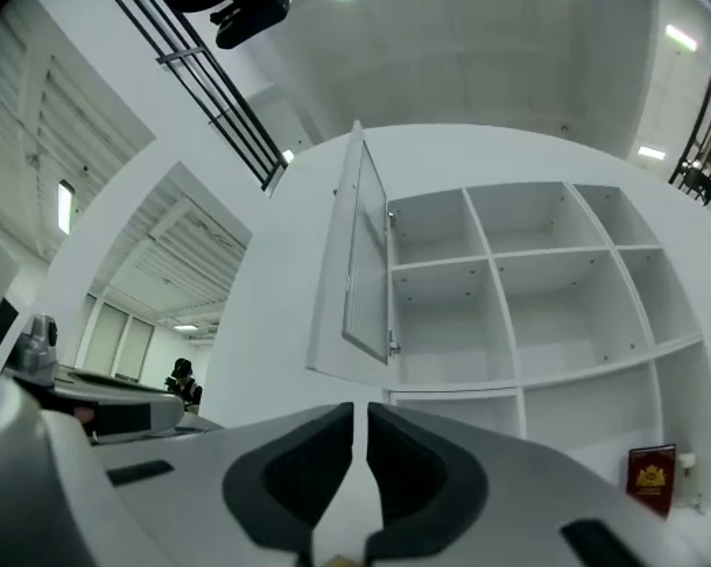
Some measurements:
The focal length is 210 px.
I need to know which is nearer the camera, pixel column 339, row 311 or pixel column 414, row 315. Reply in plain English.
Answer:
pixel column 339, row 311
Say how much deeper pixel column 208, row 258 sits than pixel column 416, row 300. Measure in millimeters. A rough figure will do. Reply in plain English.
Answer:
Close to 1524 mm.
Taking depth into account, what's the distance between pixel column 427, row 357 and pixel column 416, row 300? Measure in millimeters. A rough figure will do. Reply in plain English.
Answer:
Best guess: 203 mm.
